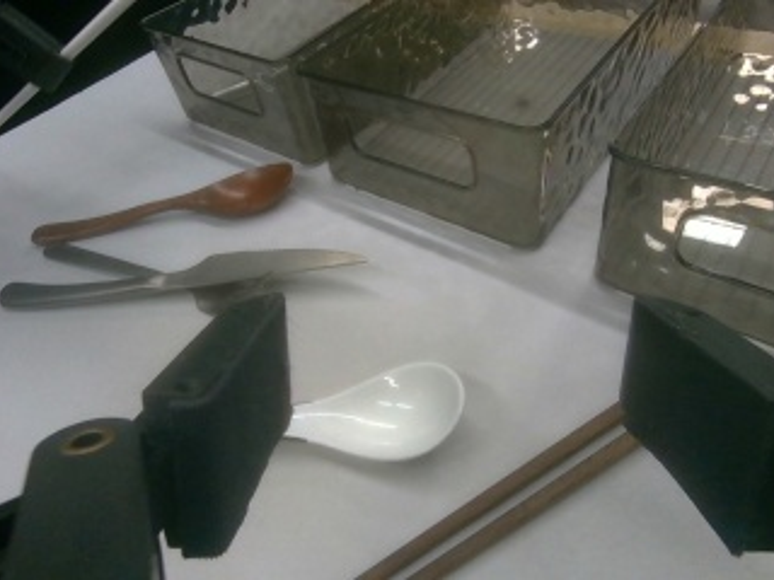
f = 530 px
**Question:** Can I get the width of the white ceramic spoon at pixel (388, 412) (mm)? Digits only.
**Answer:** 37

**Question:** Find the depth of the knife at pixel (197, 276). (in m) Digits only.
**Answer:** 0.293

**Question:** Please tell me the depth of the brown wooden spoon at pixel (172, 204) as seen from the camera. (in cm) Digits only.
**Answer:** 34.2

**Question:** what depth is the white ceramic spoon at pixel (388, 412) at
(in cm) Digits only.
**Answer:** 23.3

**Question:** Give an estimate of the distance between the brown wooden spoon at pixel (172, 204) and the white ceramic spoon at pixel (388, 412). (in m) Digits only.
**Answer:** 0.212

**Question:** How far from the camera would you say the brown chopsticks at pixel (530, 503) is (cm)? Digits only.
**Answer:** 19.7

